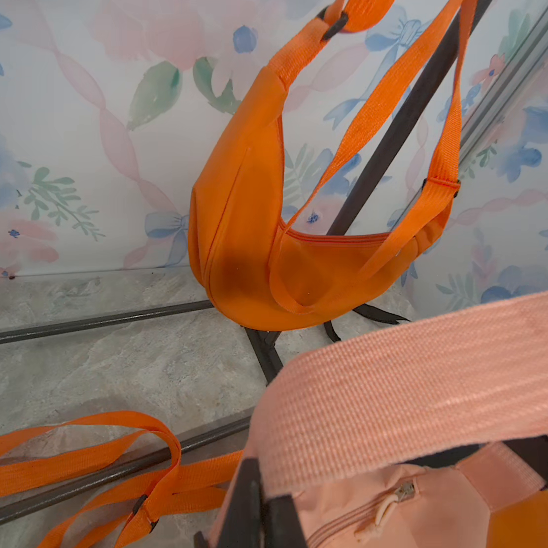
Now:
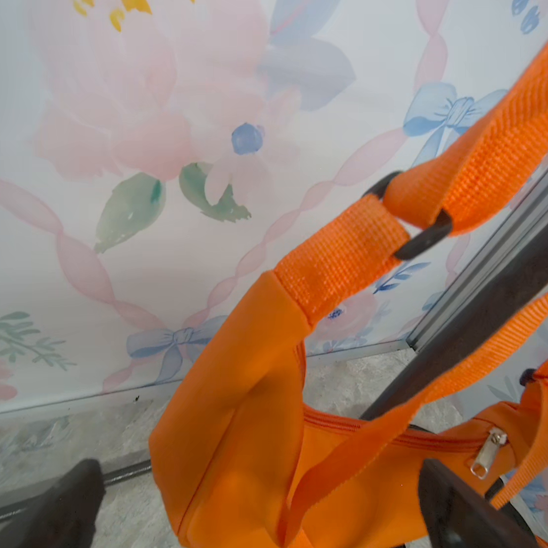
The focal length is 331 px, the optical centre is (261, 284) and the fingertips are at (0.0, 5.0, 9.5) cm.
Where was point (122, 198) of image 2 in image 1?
[150, 82]
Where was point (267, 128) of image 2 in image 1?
[260, 32]
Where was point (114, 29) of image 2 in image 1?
out of view
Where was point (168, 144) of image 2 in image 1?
[186, 37]
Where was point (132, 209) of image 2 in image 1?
[157, 93]
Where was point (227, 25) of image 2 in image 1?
out of view
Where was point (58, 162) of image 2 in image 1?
[107, 45]
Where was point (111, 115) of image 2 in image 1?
[147, 8]
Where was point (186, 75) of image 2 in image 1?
out of view
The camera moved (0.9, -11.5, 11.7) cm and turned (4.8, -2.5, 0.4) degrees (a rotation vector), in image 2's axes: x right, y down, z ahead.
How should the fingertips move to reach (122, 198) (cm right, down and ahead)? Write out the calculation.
Match in image 1: (150, 82)
Lens distortion: small, but non-square pixels can throw off triangulation
Depth ≈ 29.0 cm
Right of the camera ≈ -12.2 cm
Down from the camera ≈ -7.1 cm
From the fingertips = (right, down, depth) - fingertips = (-12.2, -7.1, 29.0) - (0.0, 5.0, 9.5) = (-12.2, -12.1, 19.5) cm
Between the fingers? no
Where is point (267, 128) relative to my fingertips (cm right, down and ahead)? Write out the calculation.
Match in image 1: (260, 32)
Lens distortion: small, but non-square pixels can throw off triangulation
Depth ≈ 29.6 cm
Right of the camera ≈ 0.5 cm
Down from the camera ≈ -13.0 cm
From the fingertips = (right, down, depth) - fingertips = (0.5, -13.0, 29.6) - (0.0, 5.0, 9.5) = (0.5, -18.0, 20.1) cm
Between the fingers? no
